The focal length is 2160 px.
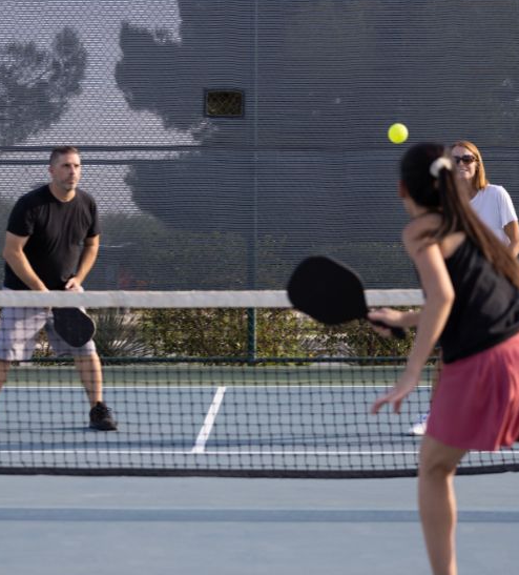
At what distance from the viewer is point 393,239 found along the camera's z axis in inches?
544

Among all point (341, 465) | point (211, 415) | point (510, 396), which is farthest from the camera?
point (211, 415)

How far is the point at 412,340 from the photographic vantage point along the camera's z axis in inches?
550

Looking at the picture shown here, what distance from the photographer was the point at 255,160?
1387 cm

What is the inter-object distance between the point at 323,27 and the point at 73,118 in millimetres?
1708

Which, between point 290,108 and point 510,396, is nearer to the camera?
point 510,396

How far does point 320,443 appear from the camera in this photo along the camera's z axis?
9.85 m

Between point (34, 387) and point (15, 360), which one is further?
point (34, 387)

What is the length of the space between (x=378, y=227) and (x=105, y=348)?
1.91 metres

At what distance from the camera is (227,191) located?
45.5 ft

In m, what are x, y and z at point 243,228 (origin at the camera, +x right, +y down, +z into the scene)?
(-0.10, -0.38, 13.88)

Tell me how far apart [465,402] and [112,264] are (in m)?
8.90

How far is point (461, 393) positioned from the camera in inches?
199

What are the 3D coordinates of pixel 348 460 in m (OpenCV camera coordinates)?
(0.37, 0.73, 9.07)

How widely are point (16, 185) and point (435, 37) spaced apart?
285 cm

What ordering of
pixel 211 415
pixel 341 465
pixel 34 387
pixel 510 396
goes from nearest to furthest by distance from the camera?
pixel 510 396
pixel 341 465
pixel 211 415
pixel 34 387

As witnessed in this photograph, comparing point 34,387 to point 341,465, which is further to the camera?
point 34,387

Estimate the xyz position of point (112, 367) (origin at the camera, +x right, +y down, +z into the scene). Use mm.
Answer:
(-935, 509, 13798)

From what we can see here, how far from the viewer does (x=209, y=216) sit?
13.9 metres

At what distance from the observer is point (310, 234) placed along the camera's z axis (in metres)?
13.8

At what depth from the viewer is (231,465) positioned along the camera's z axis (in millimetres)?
8891

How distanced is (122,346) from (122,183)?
105 cm

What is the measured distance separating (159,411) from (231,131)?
3.47 meters
